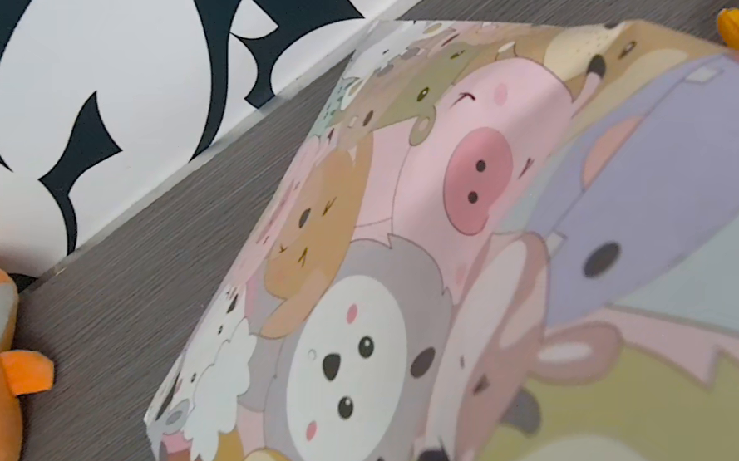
What's the distance to point x=381, y=321 from the camera position? Report lengths in m. Just the number. 0.15
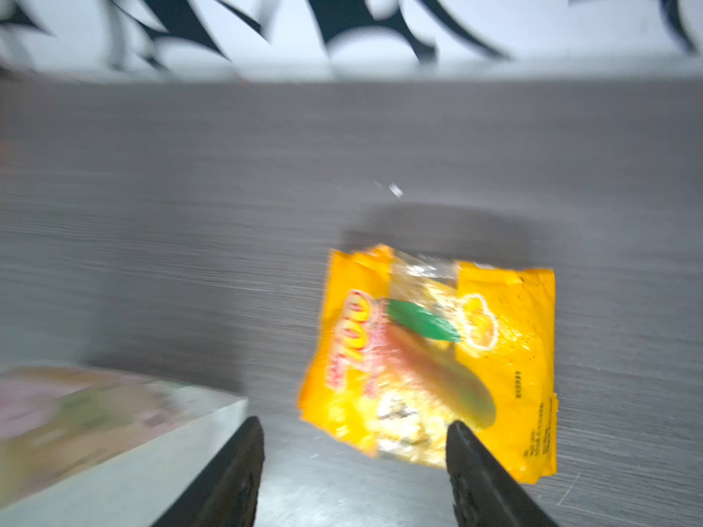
What's the distance to point x=518, y=426 from the camera position? Report lengths in m. Just the number. 0.18
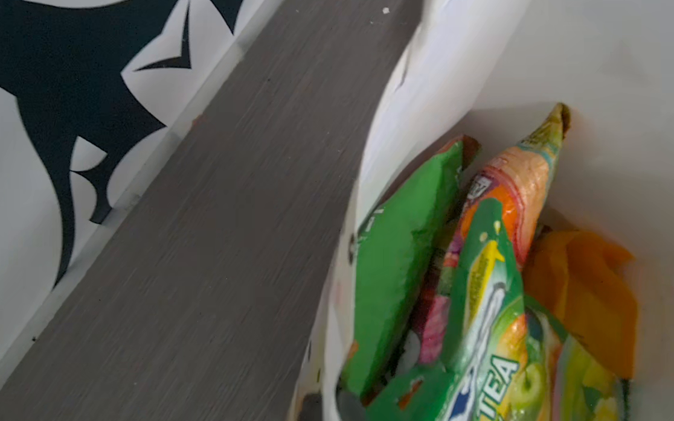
What's the distance to point x=59, y=8 from the camera position? Report lengths in m. Just the number. 0.29
